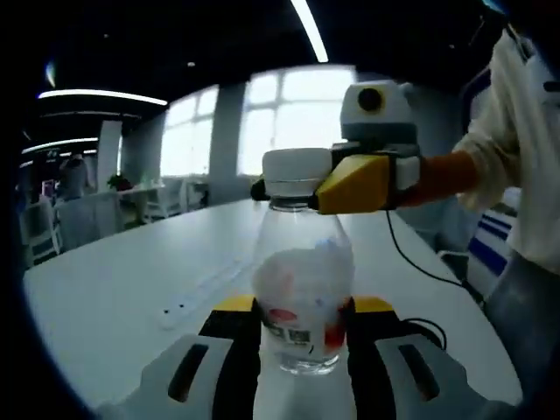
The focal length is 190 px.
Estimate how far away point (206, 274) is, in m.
0.373
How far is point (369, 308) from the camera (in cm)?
8.6
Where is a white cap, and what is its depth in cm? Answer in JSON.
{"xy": [294, 172], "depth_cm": 6.9}
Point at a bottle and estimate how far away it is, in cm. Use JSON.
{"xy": [304, 262], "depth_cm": 7.7}
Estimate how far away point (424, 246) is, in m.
0.612
